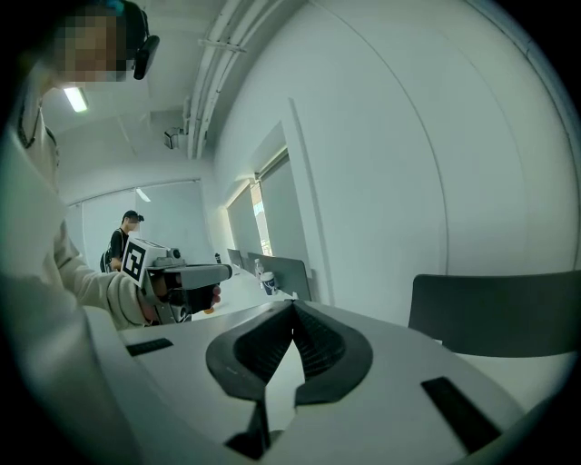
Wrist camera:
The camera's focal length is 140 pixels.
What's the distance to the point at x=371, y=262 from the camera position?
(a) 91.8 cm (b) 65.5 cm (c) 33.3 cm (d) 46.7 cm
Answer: (d) 46.7 cm
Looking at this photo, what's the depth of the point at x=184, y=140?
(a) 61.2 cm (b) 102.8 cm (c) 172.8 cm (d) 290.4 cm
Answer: (c) 172.8 cm
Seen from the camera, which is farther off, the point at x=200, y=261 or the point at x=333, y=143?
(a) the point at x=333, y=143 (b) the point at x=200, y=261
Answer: (b) the point at x=200, y=261
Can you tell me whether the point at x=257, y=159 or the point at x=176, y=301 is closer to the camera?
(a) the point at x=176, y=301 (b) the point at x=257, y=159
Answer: (a) the point at x=176, y=301
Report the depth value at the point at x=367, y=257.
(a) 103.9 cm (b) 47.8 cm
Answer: (b) 47.8 cm
